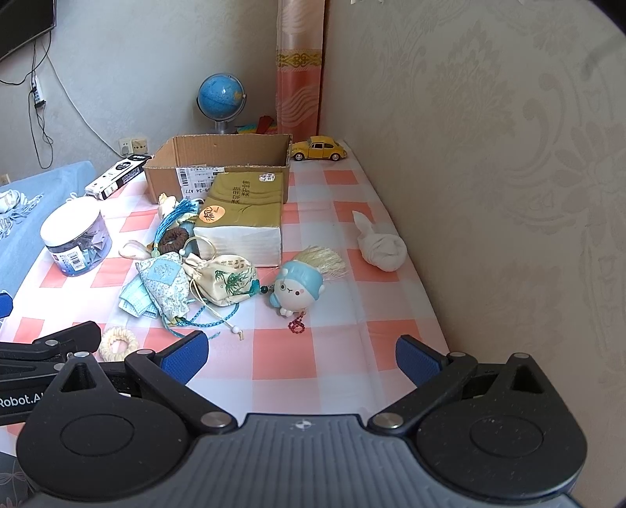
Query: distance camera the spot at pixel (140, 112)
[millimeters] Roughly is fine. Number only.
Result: 1136
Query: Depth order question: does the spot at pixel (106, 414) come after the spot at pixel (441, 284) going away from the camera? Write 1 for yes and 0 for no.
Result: 0
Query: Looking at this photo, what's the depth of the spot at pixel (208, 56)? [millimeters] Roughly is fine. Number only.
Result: 1019
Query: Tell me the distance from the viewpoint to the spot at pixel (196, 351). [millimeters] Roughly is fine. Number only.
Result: 116
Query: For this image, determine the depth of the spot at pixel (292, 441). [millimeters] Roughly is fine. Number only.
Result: 50
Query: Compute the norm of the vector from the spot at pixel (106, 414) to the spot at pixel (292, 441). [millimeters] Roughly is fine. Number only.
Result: 43
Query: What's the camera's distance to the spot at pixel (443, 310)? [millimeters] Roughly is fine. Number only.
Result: 300
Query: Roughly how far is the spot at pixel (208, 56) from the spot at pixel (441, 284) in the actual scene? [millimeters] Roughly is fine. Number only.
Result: 1358
